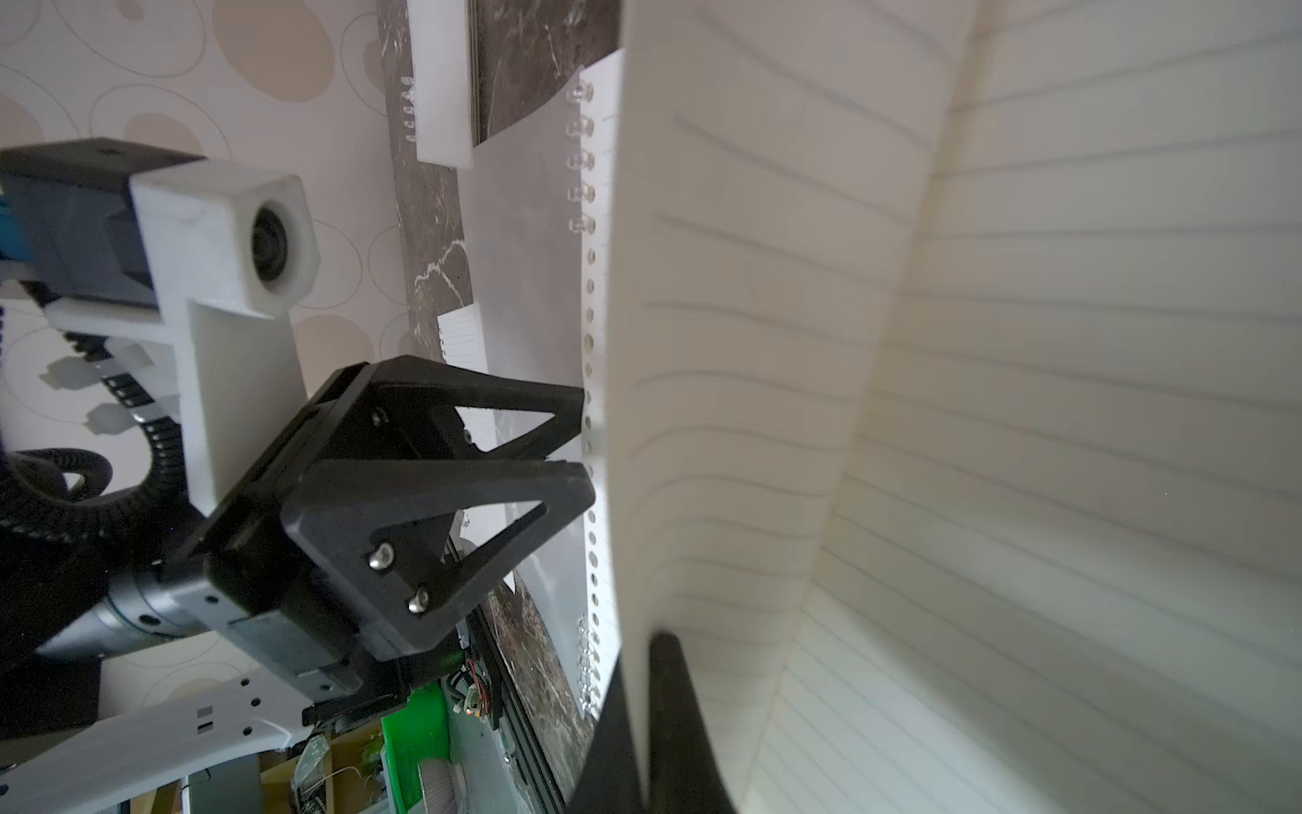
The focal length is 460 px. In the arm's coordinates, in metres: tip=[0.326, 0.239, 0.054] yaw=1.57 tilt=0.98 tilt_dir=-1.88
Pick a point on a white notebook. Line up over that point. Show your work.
White notebook: pixel (942, 439)
Spot straight below the gripper: (701, 636)
Offset right in the image ≈ 0.033 m
Offset up in the image ≈ 0.047 m
Image right, in the arm's axes = (cos(yaw), sin(yaw)) = (cos(1.57), sin(1.57)) = (0.001, 1.000)
Image up, in the arm's axes = (-sin(yaw), cos(yaw)) = (-1.000, 0.001)
Move = offset right × image right + offset up × image up = 0.033 × (0.001, 1.000) + 0.047 × (-1.000, 0.001) = (-0.047, 0.033) m
New position = tip + move = (0.326, 0.239) + (-0.047, 0.033) = (0.279, 0.272) m
Distance to move = √((-0.047)² + 0.033²) = 0.057 m
Lined up to begin with (within 0.02 m)? 0.057 ≥ 0.02, so no
